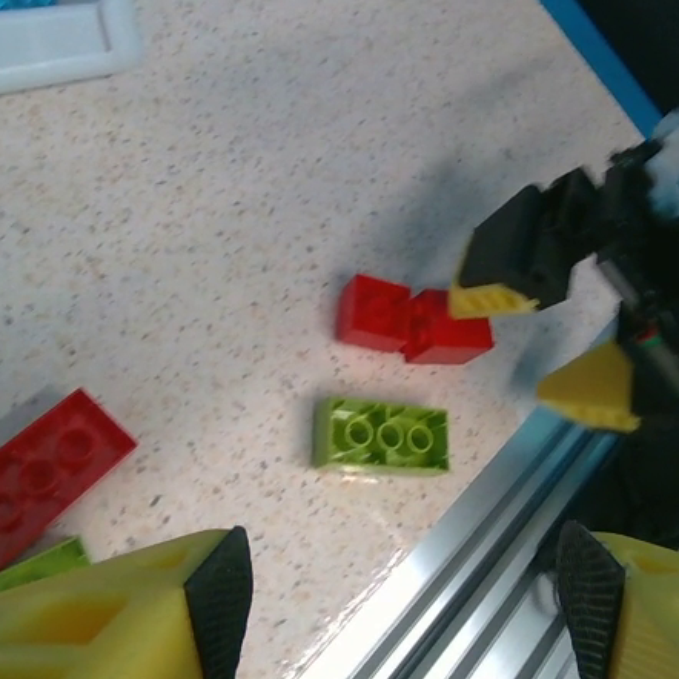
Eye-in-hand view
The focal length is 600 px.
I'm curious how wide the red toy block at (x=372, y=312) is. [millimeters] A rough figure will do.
36 millimeters.

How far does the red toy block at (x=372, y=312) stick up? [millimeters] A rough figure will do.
24 millimeters.

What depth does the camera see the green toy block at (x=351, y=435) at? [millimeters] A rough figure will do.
285 millimeters.

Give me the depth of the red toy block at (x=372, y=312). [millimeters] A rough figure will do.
301 millimeters.

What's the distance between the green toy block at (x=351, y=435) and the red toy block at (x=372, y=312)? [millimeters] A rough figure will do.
62 millimeters.

